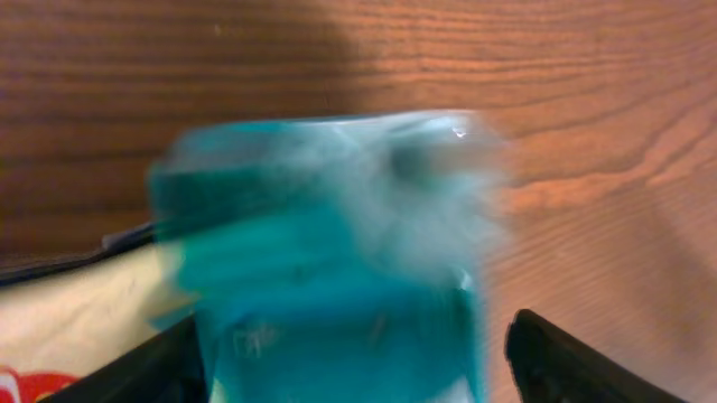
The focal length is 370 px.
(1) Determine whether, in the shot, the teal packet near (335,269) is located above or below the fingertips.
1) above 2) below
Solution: 1
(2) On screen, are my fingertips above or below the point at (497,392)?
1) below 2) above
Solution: 2
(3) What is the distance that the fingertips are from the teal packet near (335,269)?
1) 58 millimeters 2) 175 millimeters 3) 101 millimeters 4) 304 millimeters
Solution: 1
